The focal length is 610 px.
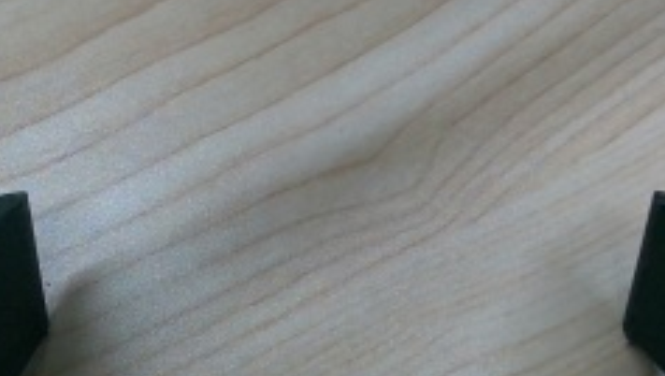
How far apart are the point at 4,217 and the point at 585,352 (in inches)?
4.50

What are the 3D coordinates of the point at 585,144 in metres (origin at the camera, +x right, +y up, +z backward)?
(0.062, 0.011, -0.156)

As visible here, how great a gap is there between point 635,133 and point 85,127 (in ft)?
0.449

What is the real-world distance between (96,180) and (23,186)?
0.017 m

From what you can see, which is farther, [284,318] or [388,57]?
[388,57]

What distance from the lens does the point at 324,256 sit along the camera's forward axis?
136 millimetres

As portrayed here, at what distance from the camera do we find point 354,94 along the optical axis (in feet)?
0.517

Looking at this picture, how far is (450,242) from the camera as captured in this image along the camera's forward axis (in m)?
0.140

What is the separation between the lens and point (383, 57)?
0.538 feet

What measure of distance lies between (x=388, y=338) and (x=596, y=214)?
0.192 feet

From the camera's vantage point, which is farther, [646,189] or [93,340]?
[646,189]

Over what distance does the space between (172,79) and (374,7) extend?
0.059 metres

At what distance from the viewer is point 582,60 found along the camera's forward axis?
168 mm

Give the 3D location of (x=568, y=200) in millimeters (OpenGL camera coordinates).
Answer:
(55, -3, -148)

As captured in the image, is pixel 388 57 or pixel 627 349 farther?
pixel 388 57

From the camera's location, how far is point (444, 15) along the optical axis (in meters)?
0.172

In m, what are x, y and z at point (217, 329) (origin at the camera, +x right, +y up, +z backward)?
(-0.024, -0.030, -0.126)

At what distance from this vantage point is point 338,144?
0.150 meters

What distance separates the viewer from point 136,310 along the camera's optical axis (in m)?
0.127

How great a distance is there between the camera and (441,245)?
0.140 metres

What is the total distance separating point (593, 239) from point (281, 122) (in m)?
0.078
